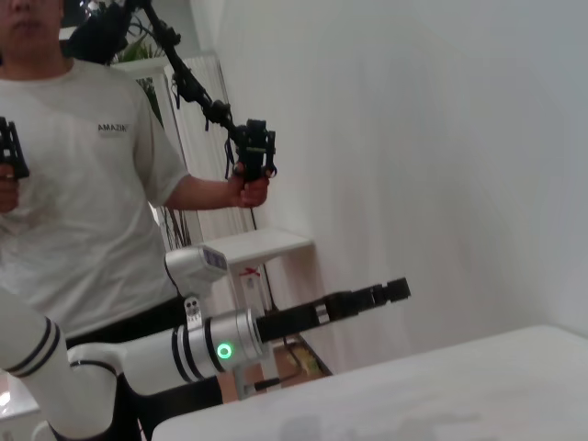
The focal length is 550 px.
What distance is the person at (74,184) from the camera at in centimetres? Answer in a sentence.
Judging by eye, the person at (74,184) is 112.6 centimetres from the camera.
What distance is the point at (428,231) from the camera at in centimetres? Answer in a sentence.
Judging by eye, the point at (428,231) is 117.7 centimetres from the camera.
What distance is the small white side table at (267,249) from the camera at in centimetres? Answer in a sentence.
Judging by eye, the small white side table at (267,249) is 218.8 centimetres from the camera.
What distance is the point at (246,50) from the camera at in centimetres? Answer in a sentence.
Judging by eye, the point at (246,50) is 249.9 centimetres from the camera.
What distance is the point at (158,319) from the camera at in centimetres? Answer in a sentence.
Judging by eye, the point at (158,319) is 120.9 centimetres from the camera.
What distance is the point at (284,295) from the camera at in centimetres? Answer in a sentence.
Judging by eye, the point at (284,295) is 302.5 centimetres from the camera.
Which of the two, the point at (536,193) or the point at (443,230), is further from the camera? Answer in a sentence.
Between the point at (443,230) and the point at (536,193), the one that lies farther from the camera is the point at (443,230).
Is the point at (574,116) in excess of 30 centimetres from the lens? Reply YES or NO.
YES
